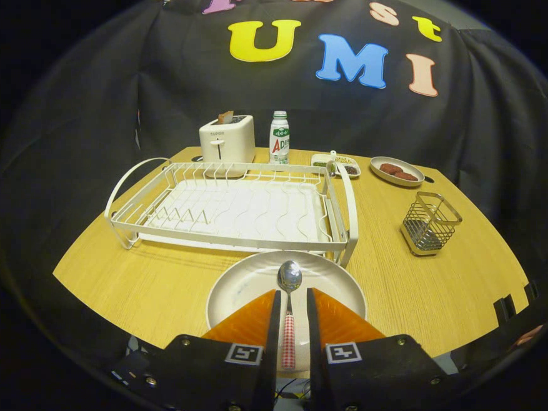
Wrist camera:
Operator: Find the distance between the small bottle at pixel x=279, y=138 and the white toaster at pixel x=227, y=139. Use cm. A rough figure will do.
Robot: roughly 14 centimeters
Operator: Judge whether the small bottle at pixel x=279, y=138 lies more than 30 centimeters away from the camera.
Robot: yes
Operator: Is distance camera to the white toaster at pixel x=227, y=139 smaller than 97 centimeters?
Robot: yes
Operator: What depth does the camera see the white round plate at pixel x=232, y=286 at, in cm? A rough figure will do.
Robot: Roughly 25 centimeters.
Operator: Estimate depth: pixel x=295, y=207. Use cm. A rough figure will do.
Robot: Roughly 42 centimeters from the viewpoint.
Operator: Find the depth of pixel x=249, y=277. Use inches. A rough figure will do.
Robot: Somewhere near 10 inches.
